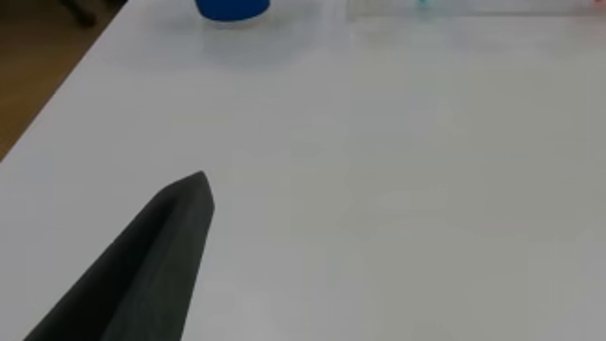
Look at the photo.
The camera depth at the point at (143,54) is 0.487 m.
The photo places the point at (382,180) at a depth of 0.345 m.
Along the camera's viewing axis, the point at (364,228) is 0.316 m out.
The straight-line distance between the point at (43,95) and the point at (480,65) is 1.720 m.
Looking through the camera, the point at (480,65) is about 0.434 m away.
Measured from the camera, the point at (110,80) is 0.461 m away.
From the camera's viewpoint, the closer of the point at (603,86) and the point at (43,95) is the point at (603,86).
